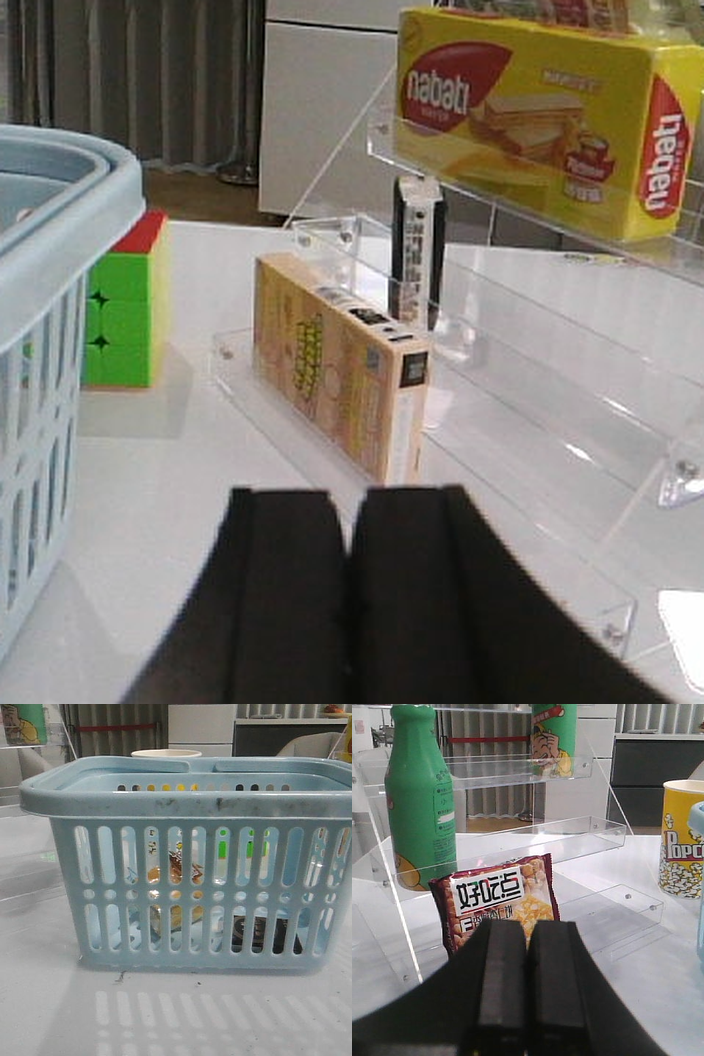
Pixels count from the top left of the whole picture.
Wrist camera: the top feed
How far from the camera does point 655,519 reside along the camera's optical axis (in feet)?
1.644

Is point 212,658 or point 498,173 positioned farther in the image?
point 498,173

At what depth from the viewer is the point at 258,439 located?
1.772 feet

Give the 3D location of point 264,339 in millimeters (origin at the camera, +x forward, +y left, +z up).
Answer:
(580, 55, 8)

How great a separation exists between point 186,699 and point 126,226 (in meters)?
0.278

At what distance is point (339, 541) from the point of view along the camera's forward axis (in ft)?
0.343

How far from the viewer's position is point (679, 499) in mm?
376

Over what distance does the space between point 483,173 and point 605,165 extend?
0.090 metres

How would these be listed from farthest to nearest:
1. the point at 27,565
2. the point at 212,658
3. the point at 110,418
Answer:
the point at 110,418 → the point at 27,565 → the point at 212,658

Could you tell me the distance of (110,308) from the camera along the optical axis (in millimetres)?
555

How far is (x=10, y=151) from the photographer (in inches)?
15.15

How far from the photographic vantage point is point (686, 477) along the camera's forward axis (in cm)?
37.4

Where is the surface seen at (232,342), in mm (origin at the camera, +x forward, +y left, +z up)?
(598, 77, 7)

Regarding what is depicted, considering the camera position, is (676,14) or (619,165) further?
(676,14)

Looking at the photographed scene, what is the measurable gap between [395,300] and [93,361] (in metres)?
0.195

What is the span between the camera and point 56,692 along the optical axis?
14.14 inches

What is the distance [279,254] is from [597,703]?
513 millimetres
